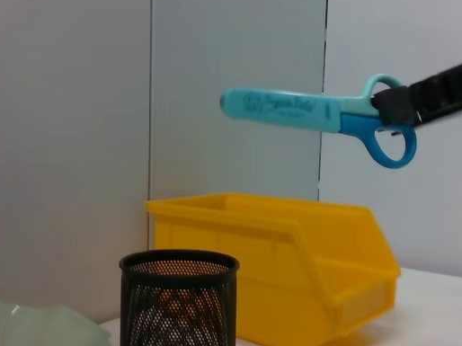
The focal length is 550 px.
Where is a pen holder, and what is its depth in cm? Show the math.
Location: (178, 318)
Edge pixels: (120, 319), (235, 319)
Size in pixels = 235 − 120 = 115 px
Real size ≈ 7.5 cm
Distance from the camera = focal length × real size ÷ size in pixels = 550 × 7.5 ÷ 115 = 35.9 cm
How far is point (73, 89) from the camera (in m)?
0.506
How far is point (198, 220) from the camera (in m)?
0.528
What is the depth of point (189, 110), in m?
0.637
